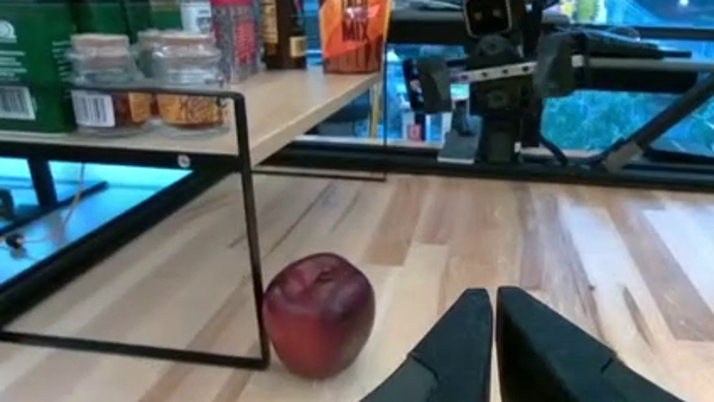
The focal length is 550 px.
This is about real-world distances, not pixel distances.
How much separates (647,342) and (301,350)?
0.254m

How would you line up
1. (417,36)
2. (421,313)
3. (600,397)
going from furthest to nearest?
(417,36) → (421,313) → (600,397)

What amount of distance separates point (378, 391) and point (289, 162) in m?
0.782

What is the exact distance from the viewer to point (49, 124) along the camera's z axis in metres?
0.357

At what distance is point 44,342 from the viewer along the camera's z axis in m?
0.416

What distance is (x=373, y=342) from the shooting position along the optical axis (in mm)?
397

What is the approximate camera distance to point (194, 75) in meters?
0.347

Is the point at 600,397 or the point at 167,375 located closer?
the point at 600,397

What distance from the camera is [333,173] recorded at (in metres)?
0.779

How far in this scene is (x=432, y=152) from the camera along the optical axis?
2.678 feet

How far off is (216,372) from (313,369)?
7.3 centimetres

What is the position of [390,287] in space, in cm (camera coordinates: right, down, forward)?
(3.1, 7.5, 47.2)

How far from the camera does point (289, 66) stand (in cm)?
65.4

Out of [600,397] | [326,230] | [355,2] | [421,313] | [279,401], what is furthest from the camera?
[355,2]

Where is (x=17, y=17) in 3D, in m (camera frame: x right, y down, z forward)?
(-0.191, -0.104, 0.339)

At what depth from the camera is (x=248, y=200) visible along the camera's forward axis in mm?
336

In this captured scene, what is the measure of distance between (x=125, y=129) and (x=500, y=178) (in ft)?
1.705

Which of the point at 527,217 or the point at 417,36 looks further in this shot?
the point at 417,36

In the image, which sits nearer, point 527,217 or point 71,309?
point 71,309

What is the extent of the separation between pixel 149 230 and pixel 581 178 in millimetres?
543

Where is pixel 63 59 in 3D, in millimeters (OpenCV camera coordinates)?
(-172, -83, 349)

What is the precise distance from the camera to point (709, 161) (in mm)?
751

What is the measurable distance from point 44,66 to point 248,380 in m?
0.226
